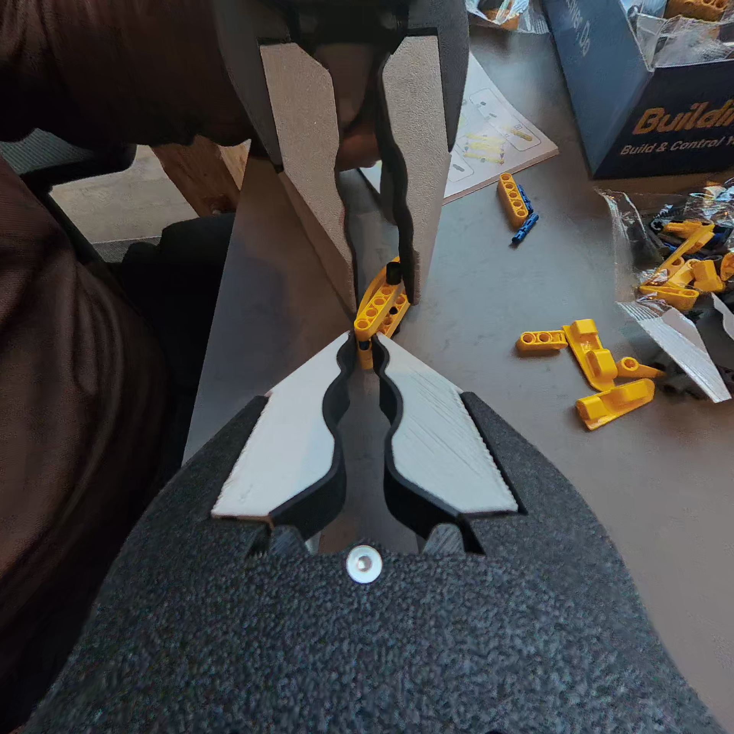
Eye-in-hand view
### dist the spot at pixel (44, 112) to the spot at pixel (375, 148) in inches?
10.7

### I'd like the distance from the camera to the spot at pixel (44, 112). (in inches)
9.3

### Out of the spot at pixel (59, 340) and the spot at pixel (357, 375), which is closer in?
spot at pixel (357, 375)

